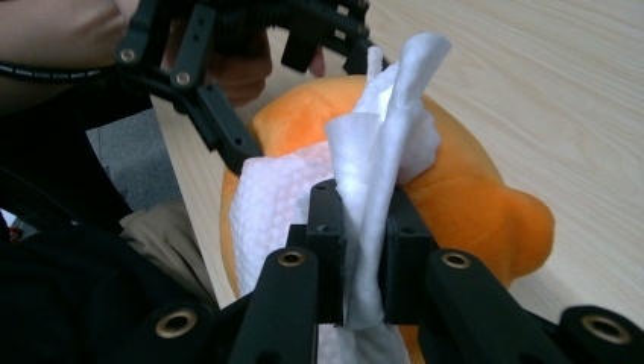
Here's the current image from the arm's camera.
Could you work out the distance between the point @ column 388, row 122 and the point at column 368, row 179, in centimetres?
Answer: Estimated: 1.6 cm.
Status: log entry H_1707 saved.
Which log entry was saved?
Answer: H_1707
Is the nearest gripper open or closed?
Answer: It is closed on the white material between its jaws.
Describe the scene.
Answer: A black gripper holds a white cloth or wipe over a rounded orange object on a light wood-look table. Another black gripper device is at the upper left, near a person's hand. Part of a person in dark clothing shows at the left edge.
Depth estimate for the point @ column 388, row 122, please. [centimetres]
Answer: It's 8.7 cm away.
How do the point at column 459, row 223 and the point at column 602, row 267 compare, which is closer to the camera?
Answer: Pretty sure it's the point at column 459, row 223.
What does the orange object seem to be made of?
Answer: It seems to be made of soft, plush fabric.
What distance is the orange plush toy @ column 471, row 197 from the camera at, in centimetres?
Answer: Close to 10.0 cm.
